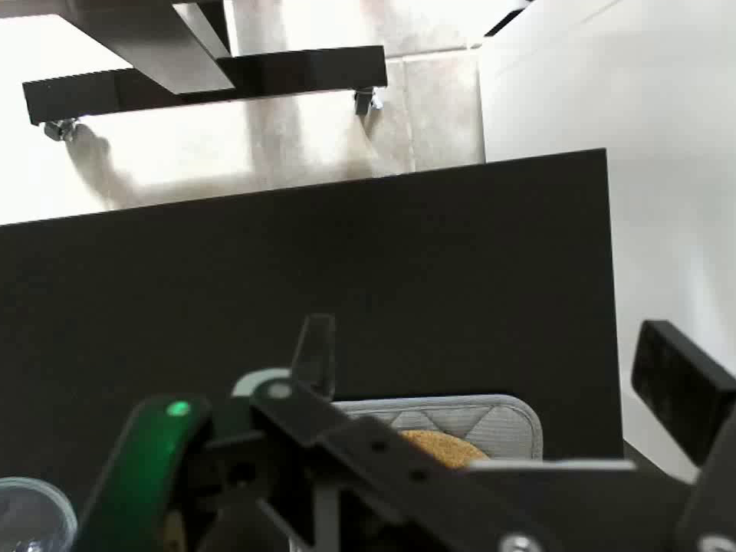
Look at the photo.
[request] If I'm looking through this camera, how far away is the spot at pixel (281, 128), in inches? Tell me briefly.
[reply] Relative to the camera, the spot at pixel (281, 128) sits at a depth of 44.7 in.
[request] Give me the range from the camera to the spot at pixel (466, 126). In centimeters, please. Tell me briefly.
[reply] Relative to the camera, the spot at pixel (466, 126) sits at a depth of 116.2 cm.
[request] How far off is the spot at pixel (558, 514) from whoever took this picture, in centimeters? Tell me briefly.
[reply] Relative to the camera, the spot at pixel (558, 514) sits at a depth of 8.3 cm.
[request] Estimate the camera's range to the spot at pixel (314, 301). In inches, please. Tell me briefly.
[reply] Looking through the camera, the spot at pixel (314, 301) is about 17.0 in away.
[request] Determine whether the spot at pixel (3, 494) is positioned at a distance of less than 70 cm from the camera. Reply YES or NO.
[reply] YES.
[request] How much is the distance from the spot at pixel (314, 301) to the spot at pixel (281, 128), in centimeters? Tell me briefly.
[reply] Between the spot at pixel (314, 301) and the spot at pixel (281, 128), the distance is 78.2 cm.
